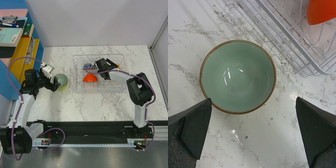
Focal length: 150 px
<question>Along the viewing direction, how far away is the dish rack at (312, 53), in mm? A rough figure will do. Number only.</question>
<answer>326</answer>
<question>distance from the spot at pixel (211, 122) to the pale mint bowl at (238, 76), in mm? A rough figure will do. Number only.</question>
<answer>110</answer>
<question>i need the depth for the spot at pixel (284, 74)
(Unit: mm) A rough figure will do. Number only.</question>
<answer>317</answer>
<question>If I'm looking through this camera, how far away is the pale mint bowl at (238, 76), in mm? A rough figure will do. Number only.</question>
<answer>278</answer>
